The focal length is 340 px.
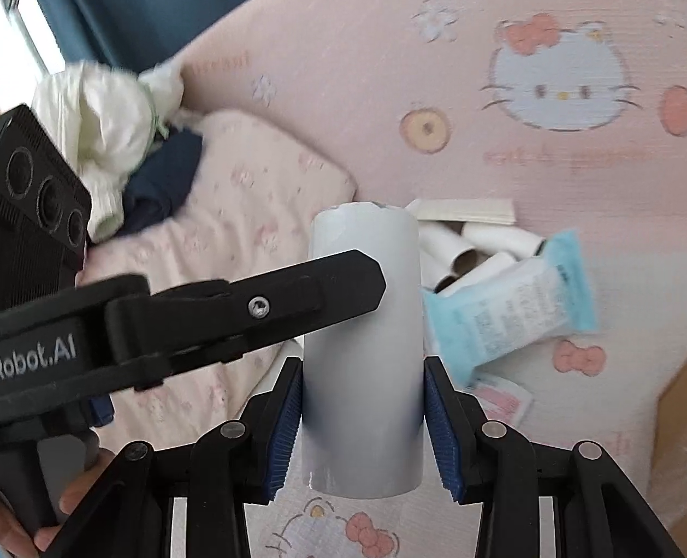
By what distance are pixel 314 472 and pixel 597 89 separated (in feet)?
1.47

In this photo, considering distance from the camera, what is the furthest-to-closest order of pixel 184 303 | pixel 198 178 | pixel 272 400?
pixel 198 178, pixel 272 400, pixel 184 303

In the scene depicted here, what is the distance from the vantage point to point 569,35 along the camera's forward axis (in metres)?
0.24

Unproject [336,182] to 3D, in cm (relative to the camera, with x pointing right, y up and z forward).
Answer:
(-1.1, 14.8, 50.1)

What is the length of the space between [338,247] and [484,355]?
21.4cm

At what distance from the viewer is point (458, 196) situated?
423 mm

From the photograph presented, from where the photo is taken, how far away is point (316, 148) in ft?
1.69

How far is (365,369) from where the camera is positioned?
3.66 inches

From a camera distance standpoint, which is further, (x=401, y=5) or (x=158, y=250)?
(x=158, y=250)

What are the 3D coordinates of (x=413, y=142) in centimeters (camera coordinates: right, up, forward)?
(9.3, 18.4, 42.0)

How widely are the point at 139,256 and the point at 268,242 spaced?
0.19 meters

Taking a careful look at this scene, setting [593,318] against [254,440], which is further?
[593,318]

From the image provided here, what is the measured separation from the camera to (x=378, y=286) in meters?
0.09

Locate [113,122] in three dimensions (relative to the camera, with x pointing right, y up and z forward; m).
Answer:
(-0.325, 0.217, 0.351)

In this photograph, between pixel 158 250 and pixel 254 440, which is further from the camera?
pixel 158 250

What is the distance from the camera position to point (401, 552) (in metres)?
0.21

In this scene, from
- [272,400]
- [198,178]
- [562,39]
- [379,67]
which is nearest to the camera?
[272,400]

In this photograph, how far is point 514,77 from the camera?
308mm

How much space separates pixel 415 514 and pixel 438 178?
39.5 centimetres

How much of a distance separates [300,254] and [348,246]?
359mm

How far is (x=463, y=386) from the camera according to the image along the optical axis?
28.2 cm

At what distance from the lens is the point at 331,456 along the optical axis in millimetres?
92

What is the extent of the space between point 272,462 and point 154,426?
0.37m
